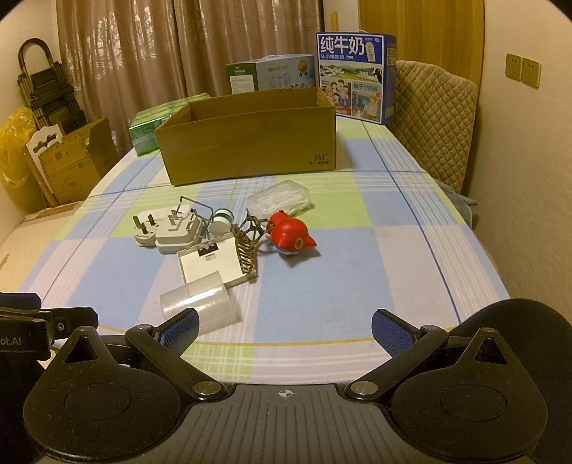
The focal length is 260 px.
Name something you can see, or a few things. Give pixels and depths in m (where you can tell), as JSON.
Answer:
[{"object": "open cardboard box", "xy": [250, 134], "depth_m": 0.442}, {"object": "quilted chair", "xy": [433, 118], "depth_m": 0.748}, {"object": "red bird toy", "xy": [289, 235], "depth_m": 0.310}, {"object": "clear plastic box", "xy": [198, 303]}]

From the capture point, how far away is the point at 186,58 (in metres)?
1.235

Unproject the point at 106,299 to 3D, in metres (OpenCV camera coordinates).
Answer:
(-0.243, 0.072, 0.301)

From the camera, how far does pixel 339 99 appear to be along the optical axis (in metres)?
0.726

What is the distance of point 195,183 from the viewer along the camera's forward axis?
0.516m

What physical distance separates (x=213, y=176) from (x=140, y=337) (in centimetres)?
46.9

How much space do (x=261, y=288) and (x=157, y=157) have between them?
0.561m

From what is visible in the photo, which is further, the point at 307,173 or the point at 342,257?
the point at 307,173

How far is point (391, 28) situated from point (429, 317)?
87.9cm

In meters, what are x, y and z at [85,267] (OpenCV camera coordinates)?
(-0.329, 0.033, 0.351)

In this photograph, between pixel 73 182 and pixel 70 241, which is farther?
pixel 73 182

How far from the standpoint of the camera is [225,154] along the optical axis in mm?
469

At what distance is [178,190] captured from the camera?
502 mm

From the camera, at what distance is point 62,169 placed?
1.017 metres

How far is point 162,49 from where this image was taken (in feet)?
4.047

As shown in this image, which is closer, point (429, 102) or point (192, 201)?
point (192, 201)

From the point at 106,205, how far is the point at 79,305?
0.940 ft

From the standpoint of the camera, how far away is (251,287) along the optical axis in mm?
306
